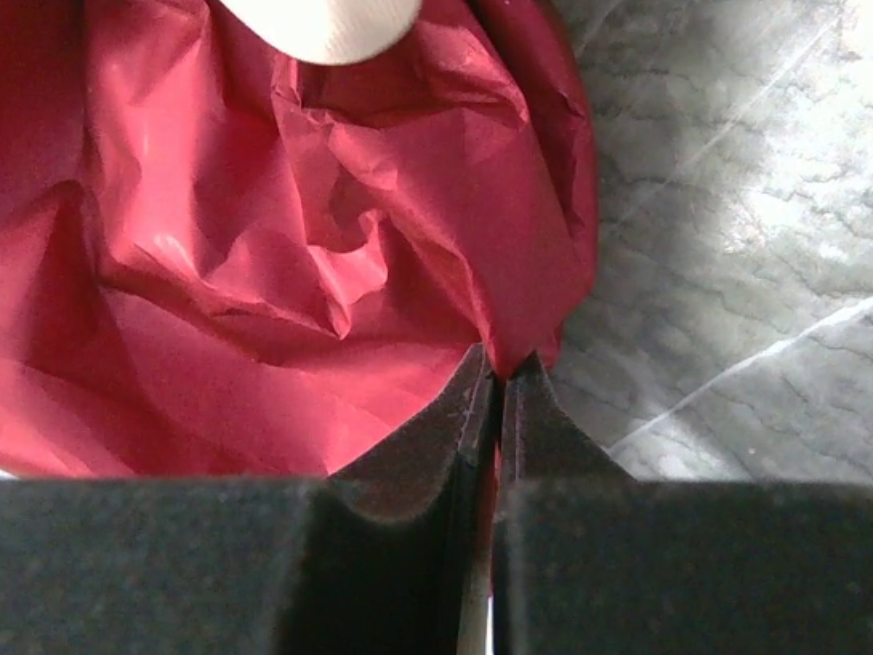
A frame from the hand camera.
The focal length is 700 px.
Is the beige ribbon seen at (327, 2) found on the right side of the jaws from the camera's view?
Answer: no
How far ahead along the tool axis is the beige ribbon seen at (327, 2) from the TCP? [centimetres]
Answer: Close to 2.0 centimetres.
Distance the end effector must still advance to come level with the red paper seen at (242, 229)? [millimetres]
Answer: About 26 millimetres along the axis.
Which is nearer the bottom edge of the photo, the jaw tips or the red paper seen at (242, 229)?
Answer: The jaw tips are nearer the bottom of the photo than the red paper seen at (242, 229).
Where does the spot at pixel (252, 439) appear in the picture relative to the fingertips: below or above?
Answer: The spot at pixel (252, 439) appears below the fingertips in the picture.
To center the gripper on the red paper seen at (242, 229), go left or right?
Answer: I'd say left.
